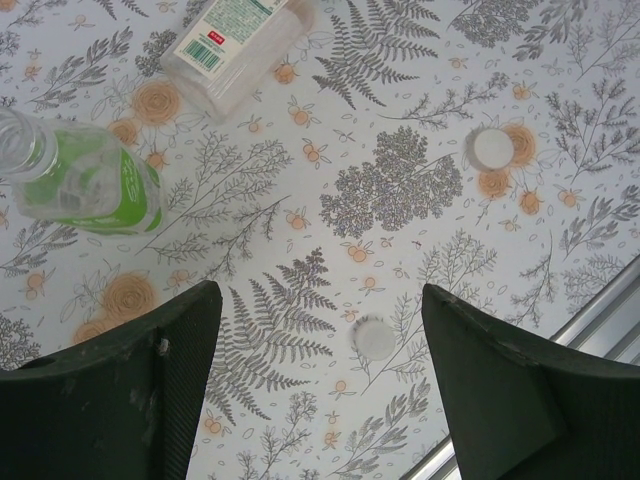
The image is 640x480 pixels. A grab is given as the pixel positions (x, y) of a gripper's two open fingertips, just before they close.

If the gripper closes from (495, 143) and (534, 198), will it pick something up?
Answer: No

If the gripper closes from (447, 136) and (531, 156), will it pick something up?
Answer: Yes

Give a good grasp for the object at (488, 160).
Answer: [[469, 126], [509, 179]]

